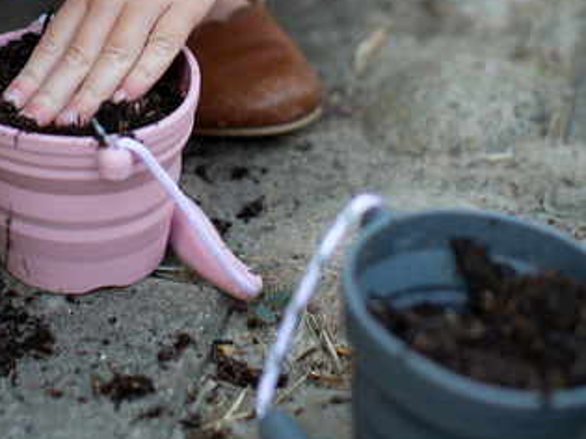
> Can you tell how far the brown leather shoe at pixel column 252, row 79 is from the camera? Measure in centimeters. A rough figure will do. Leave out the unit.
89
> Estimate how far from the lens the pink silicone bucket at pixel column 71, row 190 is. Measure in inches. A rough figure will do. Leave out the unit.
28
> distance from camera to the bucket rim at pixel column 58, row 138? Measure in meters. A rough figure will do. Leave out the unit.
0.69
